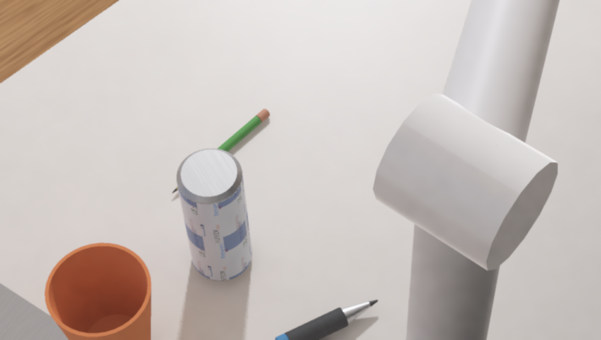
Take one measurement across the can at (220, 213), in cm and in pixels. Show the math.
Actual size ≈ 5.2 cm
Edges: (184, 220), (247, 208)
Size in pixels = sqrt((247 - 184)^2 + (220 - 208)^2) = 64 px
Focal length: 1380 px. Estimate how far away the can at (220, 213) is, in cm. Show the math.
Distance = focal length * actual size / size in pixels = 1380 * 5.2 / 64 = 112.1 cm
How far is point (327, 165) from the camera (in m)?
1.260
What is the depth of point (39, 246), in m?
1.222
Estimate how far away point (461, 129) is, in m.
0.696
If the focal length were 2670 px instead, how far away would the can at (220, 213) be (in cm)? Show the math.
Distance = focal length * actual size / size in pixels = 2670 * 5.2 / 64 = 216.9 cm
